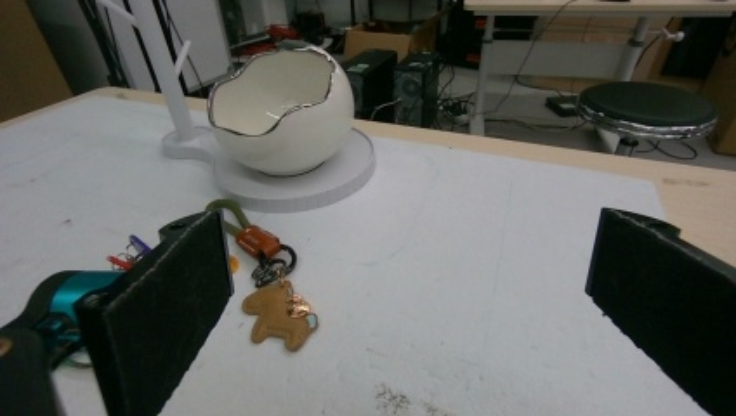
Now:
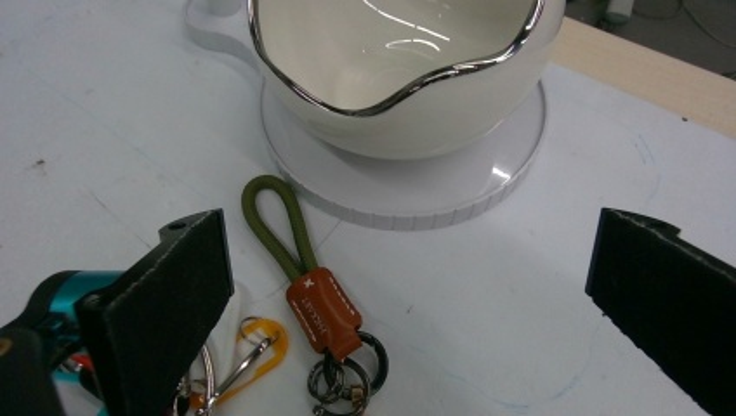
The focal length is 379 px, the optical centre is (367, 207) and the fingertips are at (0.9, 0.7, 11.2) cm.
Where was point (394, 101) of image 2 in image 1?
[277, 125]
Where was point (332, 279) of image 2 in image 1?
[261, 228]
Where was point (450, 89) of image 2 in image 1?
[301, 115]
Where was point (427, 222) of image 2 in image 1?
[314, 200]
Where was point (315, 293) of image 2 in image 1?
[251, 232]
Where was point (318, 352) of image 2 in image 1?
[256, 256]
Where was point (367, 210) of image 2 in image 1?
[279, 198]
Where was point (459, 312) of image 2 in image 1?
[336, 235]
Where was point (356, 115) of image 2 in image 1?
[261, 135]
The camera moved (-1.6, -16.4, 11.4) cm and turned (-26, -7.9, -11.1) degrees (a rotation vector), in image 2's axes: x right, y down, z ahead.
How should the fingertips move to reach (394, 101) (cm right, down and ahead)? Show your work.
Match in image 1: (277, 125)
Lens distortion: small
Corrected for the turn = (277, 125) rotated by (26, 7.9, 11.1) degrees = (357, -102)
Disparity in y = -102 - 101 = -203 px
Pixels from centre = -102 - 207 = -309 px
Depth = (focal length * move down - pixels from centre * move ahead) / disparity = (379 * (-16.4) - (-309) * 11.4) / (-203) = (-6215.6 - (-3522.6)) / (-203) = -2693 / (-203) = 13.3 cm
Right of the camera = (x - centre x) * depth / focal length = (394 - 367) * 13.3 / 379 = 0.9 cm
Down from the camera = (y - centre y) * depth / focal length = (101 - 207) * 13.3 / 379 = -3.7 cm
From the fingertips = (right, down, depth) - fingertips = (0.9, -3.7, 13.3) - (0.9, 0.7, 11.2) = (0.0, -4.4, 2.1) cm
Between the fingers? no
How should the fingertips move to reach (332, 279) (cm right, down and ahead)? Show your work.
Match in image 1: (261, 228)
Lens distortion: small
Corrected for the turn = (261, 228) rotated by (26, 7.9, 11.1) degrees = (324, 32)
Disparity in y = 32 - 279 = -247 px
Pixels from centre = 32 - 207 = -175 px
Depth = (focal length * move down - pixels from centre * move ahead) / disparity = (379 * (-16.4) - (-175) * 11.4) / (-247) = (-6215.6 - (-1995)) / (-247) = -4220.6 / (-247) = 17.1 cm
Right of the camera = (x - centre x) * depth / focal length = (332 - 367) * 17.1 / 379 = -1.6 cm
Down from the camera = (y - centre y) * depth / focal length = (279 - 207) * 17.1 / 379 = 3.2 cm
From the fingertips = (right, down, depth) - fingertips = (-1.6, 3.2, 17.1) - (0.9, 0.7, 11.2) = (-2.5, 2.5, 5.9) cm
Between the fingers? no
